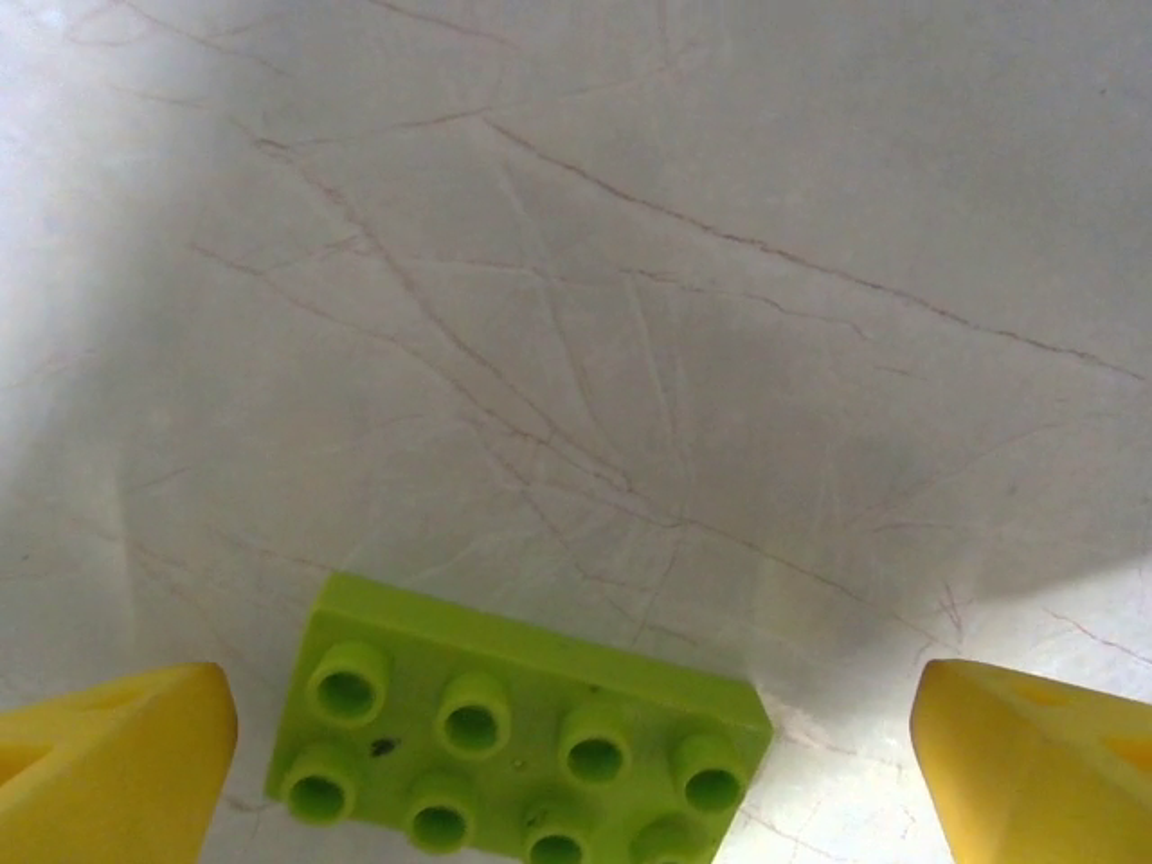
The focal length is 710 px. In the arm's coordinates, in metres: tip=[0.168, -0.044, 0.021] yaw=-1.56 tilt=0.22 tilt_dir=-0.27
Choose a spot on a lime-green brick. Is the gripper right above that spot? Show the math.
Lime-green brick: pixel (519, 735)
Going straight down, the gripper lands at: (571, 701)
Gap right in the picture ≈ -0.007 m
Gap up in the picture ≈ -0.007 m
Picture right, in the arm's axes = (cos(yaw), sin(yaw)) = (cos(-1.56), sin(-1.56)) = (0.011, -1.000)
Picture up, in the arm's axes = (-sin(yaw), cos(yaw)) = (1.000, 0.011)
Move = gap right × picture right + gap up × picture up = -0.007 × (0.011, -1.000) + (-0.007) × (1.000, 0.011) = (-0.007, 0.007) m
Goal = tip + move = (0.168, -0.044) + (-0.007, 0.007) = (0.161, -0.037) m
Distance to move = √((-0.007)² + 0.007²) = 0.010 m
Lined up (within 0.02 m)? 0.010 < 0.02, so yes
